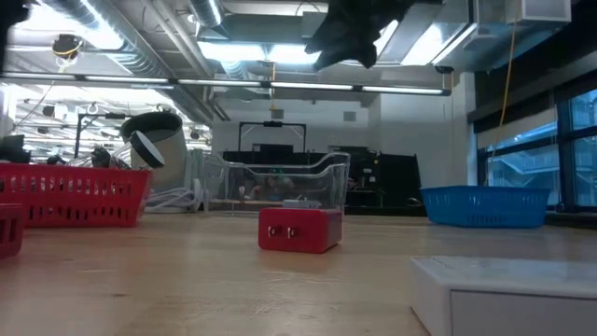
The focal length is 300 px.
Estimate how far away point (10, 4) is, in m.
0.214
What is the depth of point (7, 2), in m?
0.213
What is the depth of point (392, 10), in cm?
41.2
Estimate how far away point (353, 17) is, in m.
0.378
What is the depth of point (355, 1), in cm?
34.8
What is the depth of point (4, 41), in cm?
21.7
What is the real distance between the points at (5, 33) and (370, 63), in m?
0.444
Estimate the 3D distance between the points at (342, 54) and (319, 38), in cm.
6.5
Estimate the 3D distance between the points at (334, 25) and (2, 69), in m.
0.353
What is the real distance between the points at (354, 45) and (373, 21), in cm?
6.2
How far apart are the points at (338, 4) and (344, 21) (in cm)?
2.4
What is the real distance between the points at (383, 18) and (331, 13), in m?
0.074
